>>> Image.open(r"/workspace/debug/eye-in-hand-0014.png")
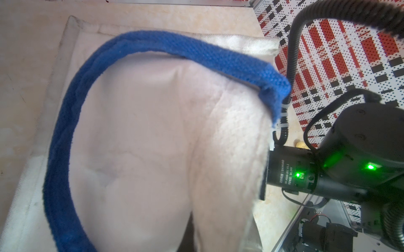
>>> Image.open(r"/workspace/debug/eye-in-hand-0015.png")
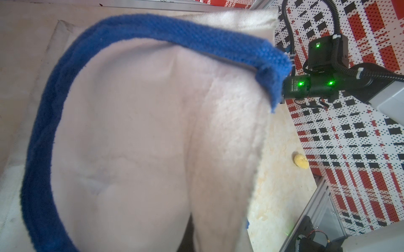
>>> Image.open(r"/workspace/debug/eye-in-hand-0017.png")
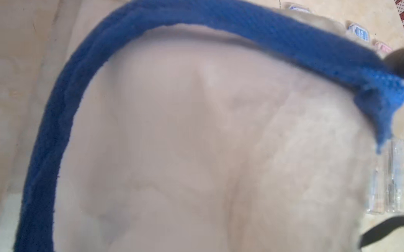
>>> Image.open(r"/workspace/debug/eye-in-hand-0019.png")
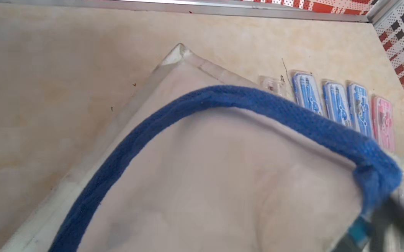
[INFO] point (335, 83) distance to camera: 51.9 cm.
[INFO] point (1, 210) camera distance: 34.1 cm.
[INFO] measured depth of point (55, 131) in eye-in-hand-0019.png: 38.4 cm.
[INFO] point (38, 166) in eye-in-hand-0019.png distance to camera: 36.4 cm.
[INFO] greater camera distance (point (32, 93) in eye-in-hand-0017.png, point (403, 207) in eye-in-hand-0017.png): Point (403, 207) in eye-in-hand-0017.png.
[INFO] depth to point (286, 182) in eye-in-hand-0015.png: 50.0 cm.
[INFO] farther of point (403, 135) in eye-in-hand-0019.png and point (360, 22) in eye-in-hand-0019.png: Point (360, 22) in eye-in-hand-0019.png.
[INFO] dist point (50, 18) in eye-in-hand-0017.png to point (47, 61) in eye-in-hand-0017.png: 5.3 cm.
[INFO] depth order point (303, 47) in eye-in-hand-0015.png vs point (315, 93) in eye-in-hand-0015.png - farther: Point (303, 47) in eye-in-hand-0015.png.
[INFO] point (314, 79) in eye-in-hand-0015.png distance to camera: 34.6 cm.
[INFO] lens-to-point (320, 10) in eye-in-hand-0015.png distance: 46.6 cm.
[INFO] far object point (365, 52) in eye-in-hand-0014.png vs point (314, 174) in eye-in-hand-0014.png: Point (365, 52) in eye-in-hand-0014.png.
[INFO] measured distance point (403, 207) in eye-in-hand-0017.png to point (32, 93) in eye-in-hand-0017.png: 57.7 cm.
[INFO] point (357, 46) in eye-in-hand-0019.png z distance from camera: 60.6 cm.
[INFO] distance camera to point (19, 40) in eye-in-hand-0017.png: 33.5 cm.
